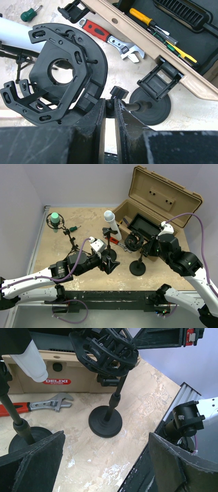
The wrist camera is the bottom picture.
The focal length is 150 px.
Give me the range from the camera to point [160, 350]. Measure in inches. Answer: ~25.5 inches
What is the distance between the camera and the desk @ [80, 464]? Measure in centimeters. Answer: ~39.3 centimeters
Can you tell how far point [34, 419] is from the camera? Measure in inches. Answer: ~16.7 inches
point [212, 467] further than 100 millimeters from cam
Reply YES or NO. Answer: NO
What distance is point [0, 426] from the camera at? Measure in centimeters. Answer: ~39.3 centimeters
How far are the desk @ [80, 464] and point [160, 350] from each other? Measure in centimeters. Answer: ~57.5 centimeters
